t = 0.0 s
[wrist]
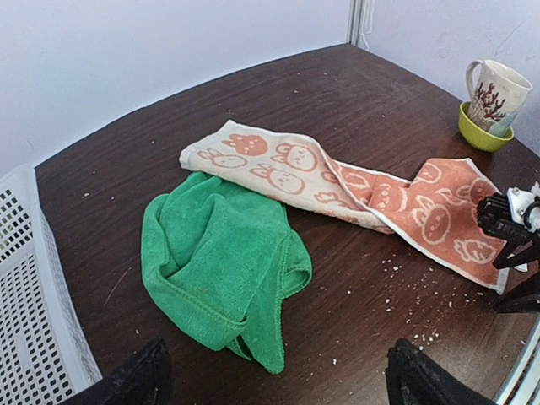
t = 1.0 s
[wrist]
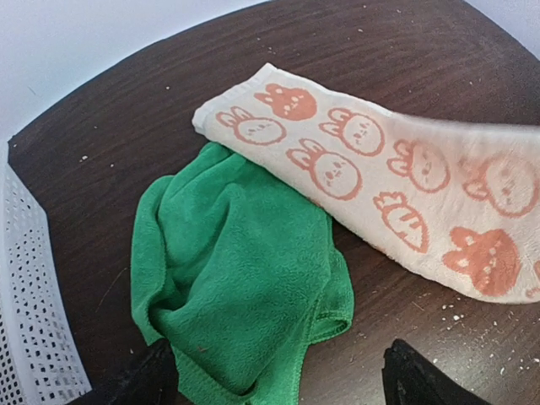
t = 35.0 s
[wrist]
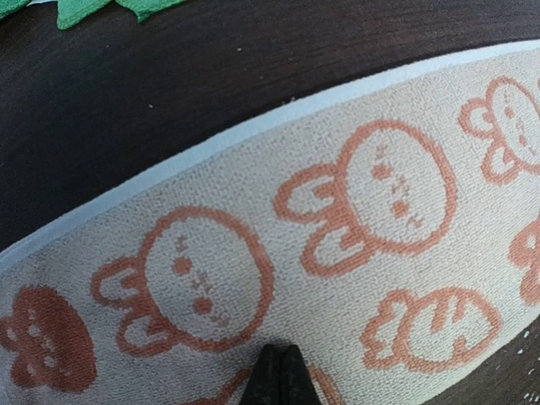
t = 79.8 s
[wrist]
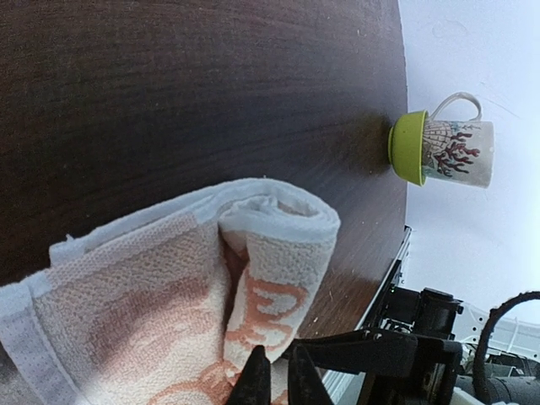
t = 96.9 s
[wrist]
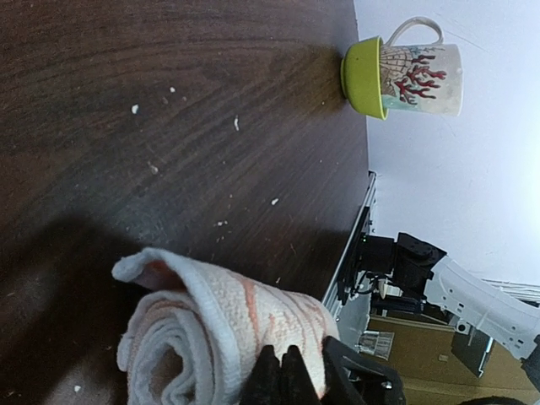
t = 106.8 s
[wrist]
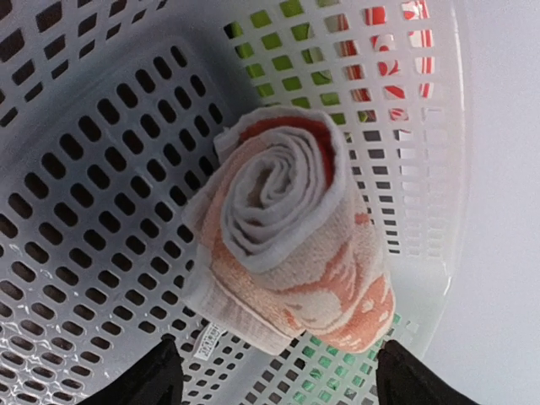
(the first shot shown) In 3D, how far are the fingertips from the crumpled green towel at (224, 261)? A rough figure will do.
0.15 m
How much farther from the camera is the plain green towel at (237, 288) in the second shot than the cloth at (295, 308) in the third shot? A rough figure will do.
0.07 m
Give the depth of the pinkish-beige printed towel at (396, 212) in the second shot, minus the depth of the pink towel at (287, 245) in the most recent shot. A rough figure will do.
0.13 m
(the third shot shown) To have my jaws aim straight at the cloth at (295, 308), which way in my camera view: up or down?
Up
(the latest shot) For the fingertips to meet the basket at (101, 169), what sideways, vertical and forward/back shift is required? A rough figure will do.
0.07 m to the left, 0.06 m up, 0.03 m forward
